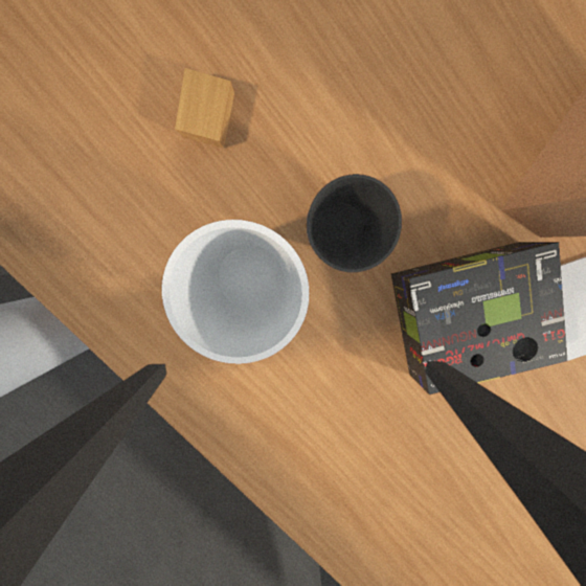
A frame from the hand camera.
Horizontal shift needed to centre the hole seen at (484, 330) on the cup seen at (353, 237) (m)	0.130
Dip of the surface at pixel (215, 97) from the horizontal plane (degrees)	0
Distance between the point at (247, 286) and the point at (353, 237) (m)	0.095
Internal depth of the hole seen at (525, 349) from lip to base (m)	0.008
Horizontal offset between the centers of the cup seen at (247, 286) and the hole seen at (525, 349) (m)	0.219
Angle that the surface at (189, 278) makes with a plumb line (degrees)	6
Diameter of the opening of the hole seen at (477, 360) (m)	0.011
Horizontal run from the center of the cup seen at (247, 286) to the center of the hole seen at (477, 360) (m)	0.185
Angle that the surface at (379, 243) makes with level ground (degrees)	79
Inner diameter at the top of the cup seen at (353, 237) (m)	0.058
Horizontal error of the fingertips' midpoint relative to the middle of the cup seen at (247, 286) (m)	0.036
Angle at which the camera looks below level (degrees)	80
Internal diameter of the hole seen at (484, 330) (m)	0.011
